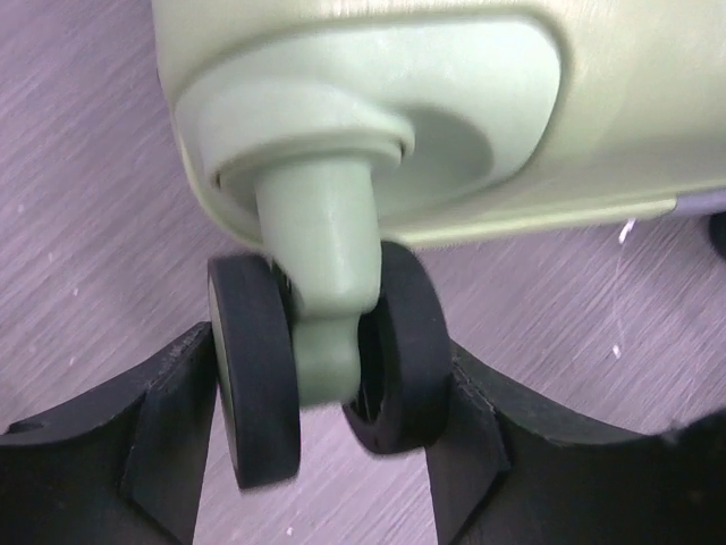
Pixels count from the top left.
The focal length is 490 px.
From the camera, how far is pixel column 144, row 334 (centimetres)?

Close to 29.7 centimetres.

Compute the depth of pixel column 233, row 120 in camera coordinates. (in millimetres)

About 93 millimetres.

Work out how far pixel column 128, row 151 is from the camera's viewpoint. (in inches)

Approximately 12.0 inches.

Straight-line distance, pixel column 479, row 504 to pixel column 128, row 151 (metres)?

Around 0.301 metres.

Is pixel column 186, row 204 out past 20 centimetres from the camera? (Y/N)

Y

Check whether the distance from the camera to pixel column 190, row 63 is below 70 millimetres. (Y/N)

N

